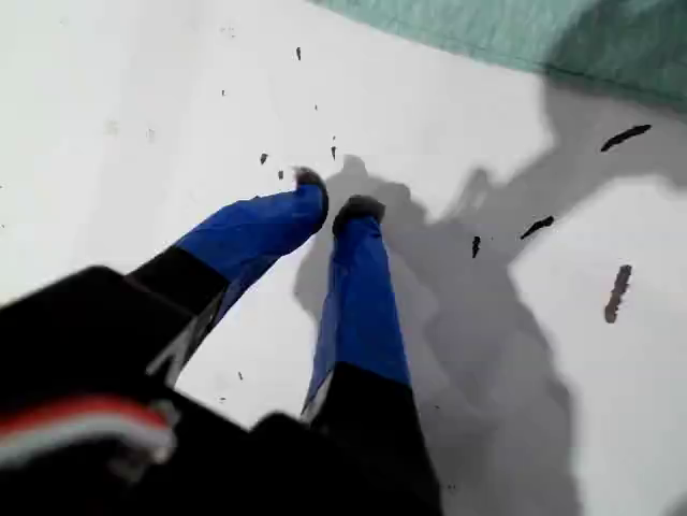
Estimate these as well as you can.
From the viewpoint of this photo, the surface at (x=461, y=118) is 15 cm away.
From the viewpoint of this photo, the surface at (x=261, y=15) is 16 cm away.
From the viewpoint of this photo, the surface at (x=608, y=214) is 14 cm away.
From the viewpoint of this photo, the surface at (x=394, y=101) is 15 cm away.
